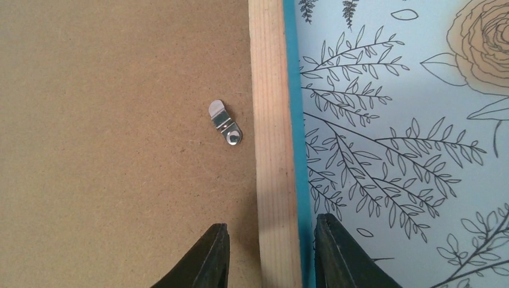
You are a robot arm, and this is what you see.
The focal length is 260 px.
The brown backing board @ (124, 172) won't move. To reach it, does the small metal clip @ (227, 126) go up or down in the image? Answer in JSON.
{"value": "down"}
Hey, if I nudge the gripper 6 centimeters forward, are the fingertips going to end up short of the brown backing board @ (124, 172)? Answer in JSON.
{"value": false}
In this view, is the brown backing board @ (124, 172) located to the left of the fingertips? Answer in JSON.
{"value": true}
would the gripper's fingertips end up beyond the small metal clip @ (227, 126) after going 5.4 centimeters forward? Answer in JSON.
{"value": true}
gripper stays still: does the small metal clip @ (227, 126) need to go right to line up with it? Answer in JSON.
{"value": true}
